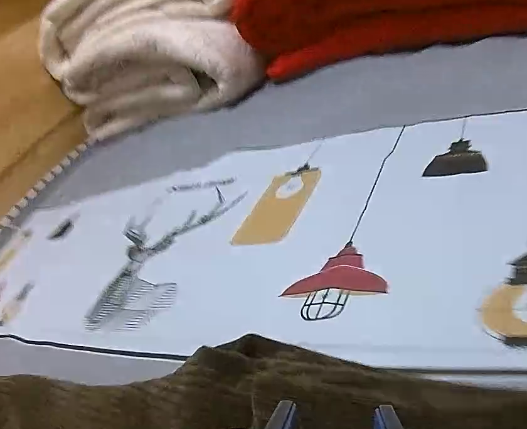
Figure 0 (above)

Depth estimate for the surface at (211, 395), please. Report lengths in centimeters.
23.5 centimetres.
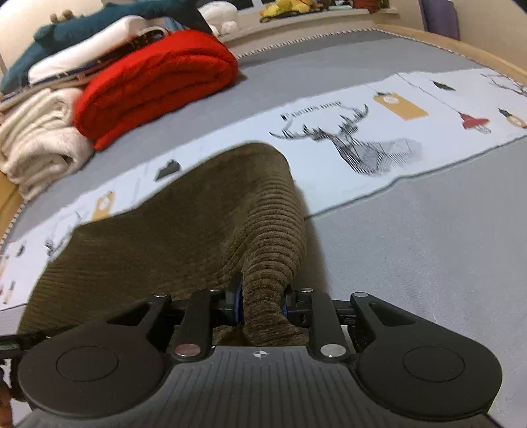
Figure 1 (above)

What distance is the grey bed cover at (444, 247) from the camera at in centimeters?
18.3 centimetres.
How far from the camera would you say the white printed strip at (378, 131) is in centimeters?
32.5 centimetres.
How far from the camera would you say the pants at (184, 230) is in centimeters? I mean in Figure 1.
22.2 centimetres.
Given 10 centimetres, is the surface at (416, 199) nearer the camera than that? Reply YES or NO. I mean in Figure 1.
NO.
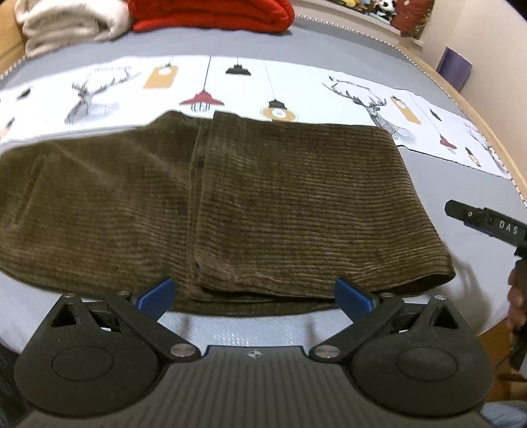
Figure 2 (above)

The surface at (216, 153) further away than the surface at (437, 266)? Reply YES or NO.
YES.
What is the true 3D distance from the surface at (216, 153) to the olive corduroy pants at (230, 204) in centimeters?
6.8 centimetres.
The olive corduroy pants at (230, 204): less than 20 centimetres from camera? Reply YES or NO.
NO.
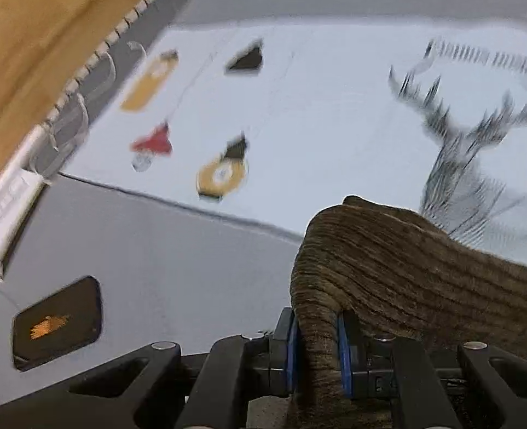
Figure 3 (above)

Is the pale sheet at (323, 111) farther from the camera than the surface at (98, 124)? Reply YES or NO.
NO.
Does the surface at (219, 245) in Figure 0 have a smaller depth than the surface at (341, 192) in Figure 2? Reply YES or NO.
NO.
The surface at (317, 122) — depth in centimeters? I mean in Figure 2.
40.1 centimetres.
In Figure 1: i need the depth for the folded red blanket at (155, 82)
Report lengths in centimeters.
62.0 centimetres.
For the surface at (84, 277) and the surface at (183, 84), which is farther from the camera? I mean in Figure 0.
The surface at (183, 84).
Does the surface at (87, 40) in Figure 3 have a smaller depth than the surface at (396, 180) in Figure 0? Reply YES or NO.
NO.
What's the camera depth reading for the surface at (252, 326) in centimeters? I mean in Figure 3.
33.8 centimetres.
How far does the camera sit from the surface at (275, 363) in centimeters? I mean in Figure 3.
9.3 centimetres.
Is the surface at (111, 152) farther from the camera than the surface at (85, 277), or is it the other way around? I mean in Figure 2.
The surface at (111, 152).
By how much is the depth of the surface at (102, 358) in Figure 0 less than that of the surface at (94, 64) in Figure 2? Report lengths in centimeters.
8.7 centimetres.
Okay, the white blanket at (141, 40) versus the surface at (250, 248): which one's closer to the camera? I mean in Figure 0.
The surface at (250, 248).
